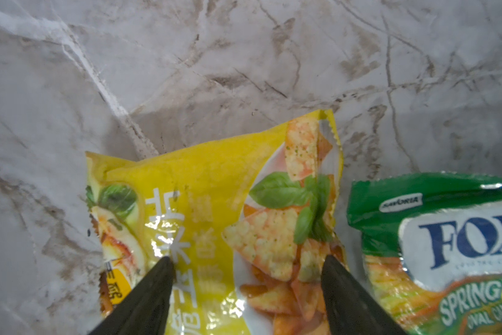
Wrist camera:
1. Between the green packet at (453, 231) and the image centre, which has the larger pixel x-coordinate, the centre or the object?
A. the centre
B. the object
B
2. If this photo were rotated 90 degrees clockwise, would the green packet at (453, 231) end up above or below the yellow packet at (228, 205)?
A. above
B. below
B
